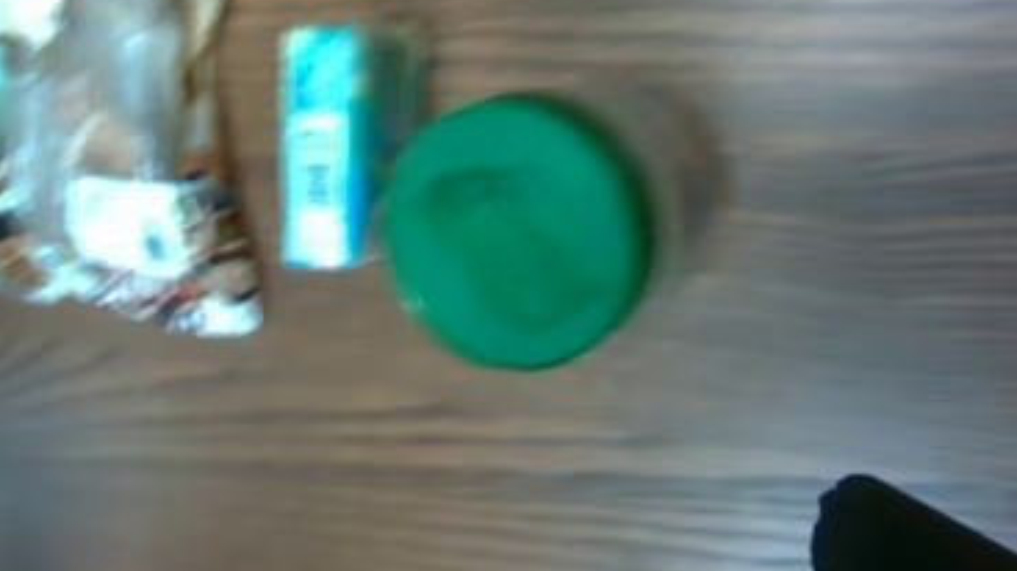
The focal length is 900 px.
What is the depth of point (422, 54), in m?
0.307
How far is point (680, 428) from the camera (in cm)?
28.1
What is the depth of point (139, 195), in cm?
34.7
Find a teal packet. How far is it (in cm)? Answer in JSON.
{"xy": [350, 65], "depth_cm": 26.7}
